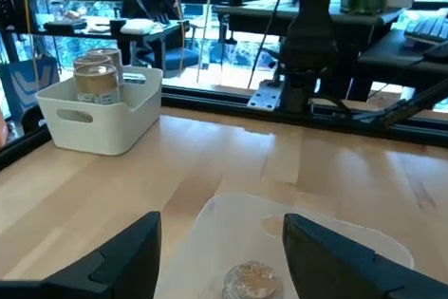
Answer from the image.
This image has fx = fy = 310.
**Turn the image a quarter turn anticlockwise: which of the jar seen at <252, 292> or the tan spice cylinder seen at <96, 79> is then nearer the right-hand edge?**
the jar

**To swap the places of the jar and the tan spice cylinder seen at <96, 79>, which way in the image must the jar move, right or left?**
left

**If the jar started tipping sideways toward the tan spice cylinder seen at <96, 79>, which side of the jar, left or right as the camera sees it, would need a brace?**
left

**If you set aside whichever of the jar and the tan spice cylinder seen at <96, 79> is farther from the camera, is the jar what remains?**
yes

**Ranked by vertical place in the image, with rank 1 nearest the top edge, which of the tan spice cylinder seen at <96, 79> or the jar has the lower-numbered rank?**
the tan spice cylinder

